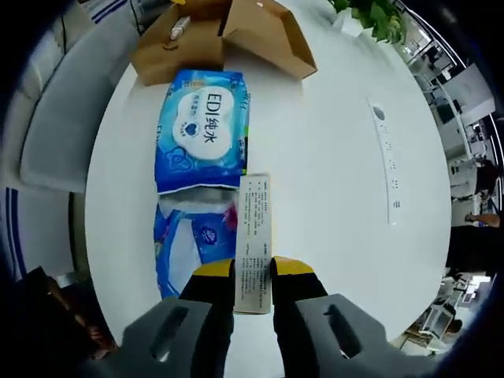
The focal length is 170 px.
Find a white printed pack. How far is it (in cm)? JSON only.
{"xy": [254, 236], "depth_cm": 12.0}
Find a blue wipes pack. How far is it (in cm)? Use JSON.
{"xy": [204, 129], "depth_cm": 18.3}
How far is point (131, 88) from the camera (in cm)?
22.1
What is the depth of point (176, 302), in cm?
5.5
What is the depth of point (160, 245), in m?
0.141
